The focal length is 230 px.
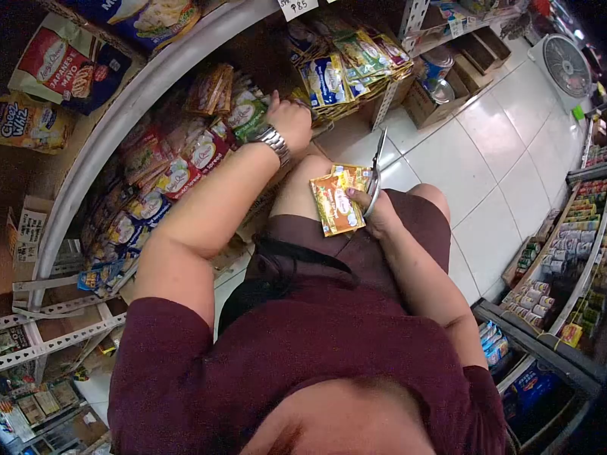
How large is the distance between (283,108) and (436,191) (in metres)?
0.355

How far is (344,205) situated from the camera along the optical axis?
0.410 m

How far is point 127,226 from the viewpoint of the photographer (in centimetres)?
43.9

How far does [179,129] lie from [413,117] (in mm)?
924

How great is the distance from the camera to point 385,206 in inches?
15.91

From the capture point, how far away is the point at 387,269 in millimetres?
395

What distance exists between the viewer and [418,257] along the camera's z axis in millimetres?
361

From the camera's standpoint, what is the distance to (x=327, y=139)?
923 millimetres

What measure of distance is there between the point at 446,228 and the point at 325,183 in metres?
0.283

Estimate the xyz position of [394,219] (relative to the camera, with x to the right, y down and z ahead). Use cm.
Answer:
(16.3, -1.4, 39.6)

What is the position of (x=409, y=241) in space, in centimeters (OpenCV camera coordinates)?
(18.8, 2.6, 38.0)

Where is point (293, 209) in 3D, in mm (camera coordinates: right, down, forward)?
(-20, -35, 463)

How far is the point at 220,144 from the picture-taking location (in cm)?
41.0

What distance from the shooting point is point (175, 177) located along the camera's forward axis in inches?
15.80

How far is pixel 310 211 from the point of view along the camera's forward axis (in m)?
0.446
